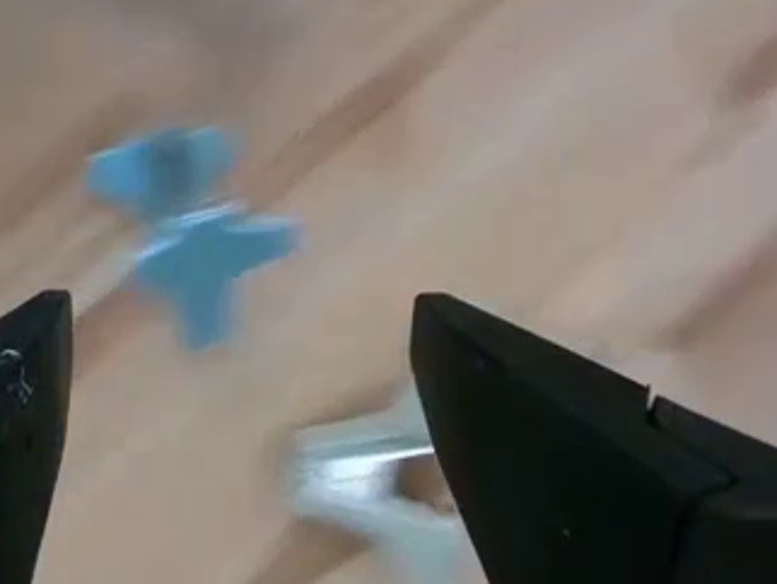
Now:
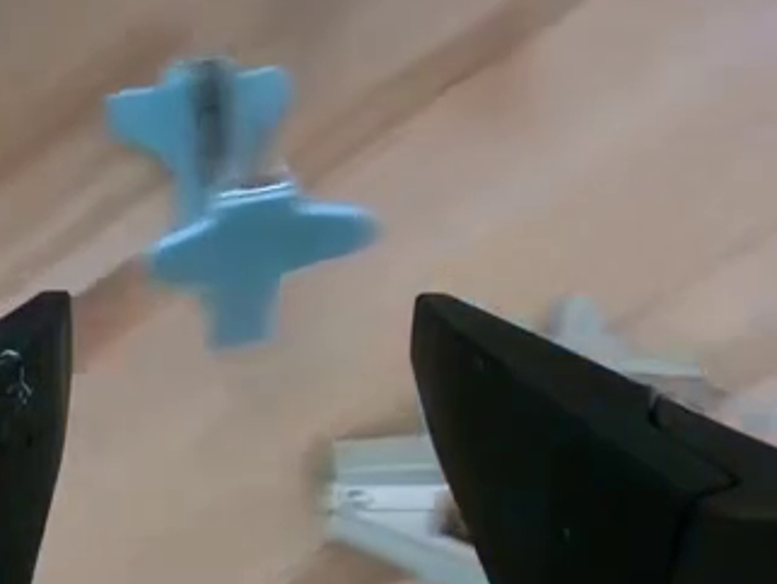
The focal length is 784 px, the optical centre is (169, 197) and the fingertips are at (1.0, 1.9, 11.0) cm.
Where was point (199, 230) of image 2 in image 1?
[169, 244]
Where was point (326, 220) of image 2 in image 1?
[273, 233]
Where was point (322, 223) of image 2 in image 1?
[269, 235]
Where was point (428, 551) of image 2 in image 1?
[388, 521]
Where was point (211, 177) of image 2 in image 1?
[175, 209]
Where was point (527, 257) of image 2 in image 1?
[436, 259]
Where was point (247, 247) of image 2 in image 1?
[209, 255]
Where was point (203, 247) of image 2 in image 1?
[174, 257]
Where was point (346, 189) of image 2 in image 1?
[286, 213]
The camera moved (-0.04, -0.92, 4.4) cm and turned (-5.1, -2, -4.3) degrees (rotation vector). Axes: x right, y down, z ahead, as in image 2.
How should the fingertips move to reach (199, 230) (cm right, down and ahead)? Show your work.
Match in image 1: (169, 244)
Lens distortion: small
Corrected for the turn = (169, 244) rotated by (5.1, 2, 4.3) degrees = (195, 175)
Shift in y = 175 - 230 = -55 px
Pixels from centre = 175 - 197 = -22 px
Depth = (focal length × move down - pixels from centre × move ahead) / shift = (784 × (-0.92) - (-22) × 4.4) / (-55) = (-721.28 - (-96.8)) / (-55) = -624.48 / (-55) = 11.4 cm
Right of the camera = (x - centre x) × depth / focal length = (199 - 169) × 11.4 / 784 = 0.4 cm
Down from the camera = (y - centre y) × depth / focal length = (230 - 197) × 11.4 / 784 = 0.5 cm
From the fingertips = (right, down, depth) - fingertips = (0.4, 0.5, 11.4) - (1.0, 1.9, 11.0) = (-0.6, -1.4, 0.4) cm
Between the fingers? maybe
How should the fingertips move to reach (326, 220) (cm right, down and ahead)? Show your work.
Match in image 1: (273, 233)
Lens distortion: small
Corrected for the turn = (273, 233) rotated by (5.1, 2, 4.3) degrees = (301, 172)
Shift in y = 172 - 220 = -48 px
Pixels from centre = 172 - 197 = -25 px
Depth = (focal length × move down - pixels from centre × move ahead) / shift = (784 × (-0.92) - (-25) × 4.4) / (-48) = (-721.28 - (-110)) / (-48) = -611.28 / (-48) = 12.7 cm
Right of the camera = (x - centre x) × depth / focal length = (326 - 169) × 12.7 / 784 = 2.5 cm
Down from the camera = (y - centre y) × depth / focal length = (220 - 197) × 12.7 / 784 = 0.4 cm
From the fingertips = (right, down, depth) - fingertips = (2.5, 0.4, 12.7) - (1.0, 1.9, 11.0) = (1.5, -1.5, 1.7) cm
Between the fingers? no
